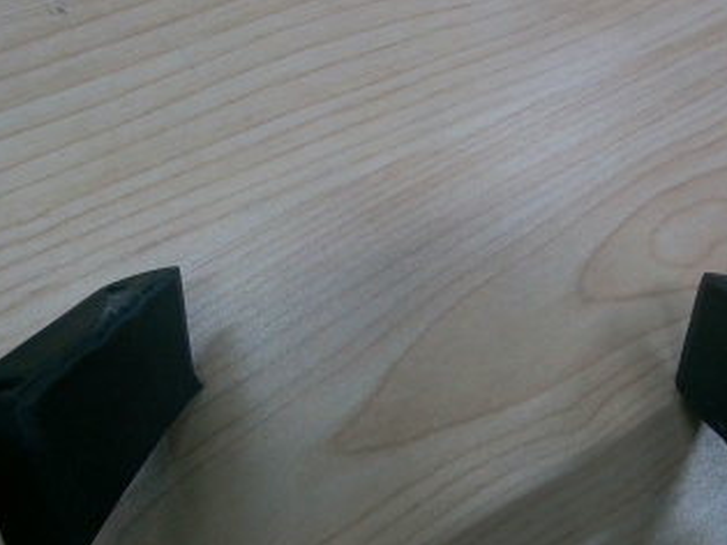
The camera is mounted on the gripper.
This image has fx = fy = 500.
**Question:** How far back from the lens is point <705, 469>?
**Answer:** 87 mm

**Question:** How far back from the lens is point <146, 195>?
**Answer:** 117 mm

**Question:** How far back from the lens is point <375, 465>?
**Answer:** 90 mm

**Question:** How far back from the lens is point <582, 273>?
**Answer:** 104 mm

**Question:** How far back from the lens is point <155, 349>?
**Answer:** 76 mm

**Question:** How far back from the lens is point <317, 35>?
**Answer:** 136 mm

